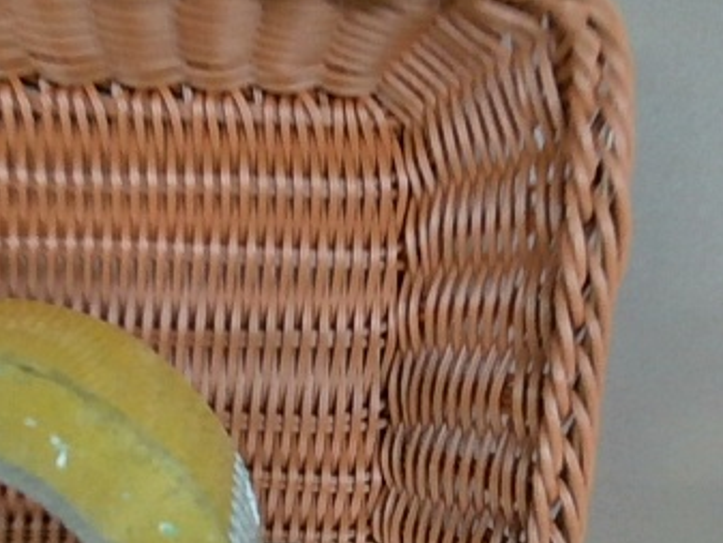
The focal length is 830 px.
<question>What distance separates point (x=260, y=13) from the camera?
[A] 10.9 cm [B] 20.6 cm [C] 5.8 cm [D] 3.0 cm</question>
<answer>B</answer>
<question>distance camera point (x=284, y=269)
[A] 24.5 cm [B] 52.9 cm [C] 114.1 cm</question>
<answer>A</answer>
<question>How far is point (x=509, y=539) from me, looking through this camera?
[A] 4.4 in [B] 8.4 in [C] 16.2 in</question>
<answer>B</answer>
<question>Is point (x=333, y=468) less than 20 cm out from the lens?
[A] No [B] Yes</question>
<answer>A</answer>
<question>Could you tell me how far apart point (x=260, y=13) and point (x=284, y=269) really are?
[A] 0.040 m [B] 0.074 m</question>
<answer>B</answer>
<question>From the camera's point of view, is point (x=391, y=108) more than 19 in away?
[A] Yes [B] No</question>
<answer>B</answer>
